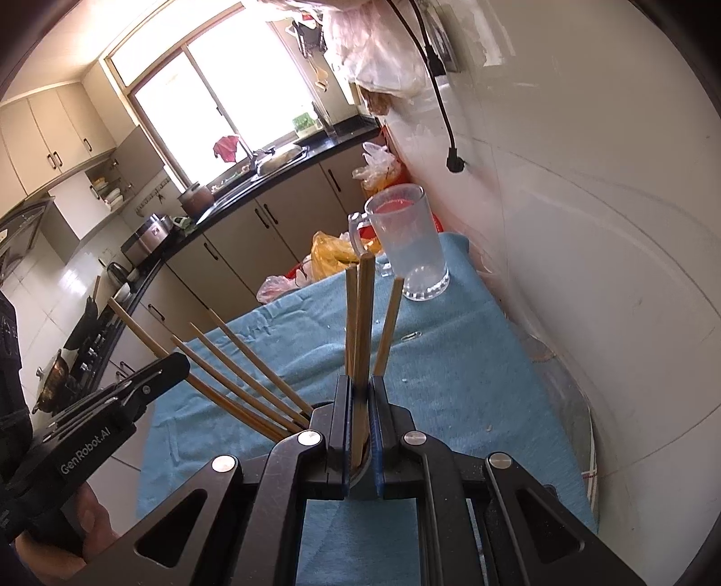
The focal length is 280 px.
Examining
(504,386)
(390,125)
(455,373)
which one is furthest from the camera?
(390,125)

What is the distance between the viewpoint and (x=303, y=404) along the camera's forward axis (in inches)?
9.38

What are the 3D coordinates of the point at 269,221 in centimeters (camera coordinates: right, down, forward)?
(-44.8, -47.6, 135.2)

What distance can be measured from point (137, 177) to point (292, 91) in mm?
1295

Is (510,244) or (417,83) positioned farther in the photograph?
(510,244)

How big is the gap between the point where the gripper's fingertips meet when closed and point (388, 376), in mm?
218

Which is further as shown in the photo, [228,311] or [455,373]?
[228,311]

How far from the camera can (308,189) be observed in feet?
4.153

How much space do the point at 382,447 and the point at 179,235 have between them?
191.6 centimetres

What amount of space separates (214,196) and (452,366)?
194.3 centimetres

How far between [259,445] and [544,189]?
1.684ft

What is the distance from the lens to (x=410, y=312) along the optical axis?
0.393 metres

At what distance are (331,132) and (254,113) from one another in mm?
574

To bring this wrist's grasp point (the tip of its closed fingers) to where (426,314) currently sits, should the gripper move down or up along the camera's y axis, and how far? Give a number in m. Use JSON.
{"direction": "up", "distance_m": 0.033}

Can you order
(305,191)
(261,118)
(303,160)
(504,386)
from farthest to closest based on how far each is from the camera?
(261,118) > (305,191) > (303,160) > (504,386)

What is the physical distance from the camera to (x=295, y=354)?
0.431 m

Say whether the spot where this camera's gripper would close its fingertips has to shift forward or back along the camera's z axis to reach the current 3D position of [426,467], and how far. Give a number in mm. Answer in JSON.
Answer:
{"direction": "back", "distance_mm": 65}

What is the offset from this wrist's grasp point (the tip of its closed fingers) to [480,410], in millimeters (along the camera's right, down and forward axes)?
(133, 69, 132)

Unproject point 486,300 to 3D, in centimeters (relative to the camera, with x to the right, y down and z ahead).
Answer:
(18.0, -1.5, 34.8)

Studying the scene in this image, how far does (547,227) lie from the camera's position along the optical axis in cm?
30.2

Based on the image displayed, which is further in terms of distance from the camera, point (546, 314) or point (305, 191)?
point (305, 191)

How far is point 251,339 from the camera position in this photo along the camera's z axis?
50.5cm

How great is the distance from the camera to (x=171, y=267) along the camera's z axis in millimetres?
1421

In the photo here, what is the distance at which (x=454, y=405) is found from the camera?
0.912 feet

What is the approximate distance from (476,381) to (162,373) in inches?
11.72

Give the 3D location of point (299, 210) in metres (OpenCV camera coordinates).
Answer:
(-0.283, -0.519, 1.336)

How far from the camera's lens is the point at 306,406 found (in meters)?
0.237
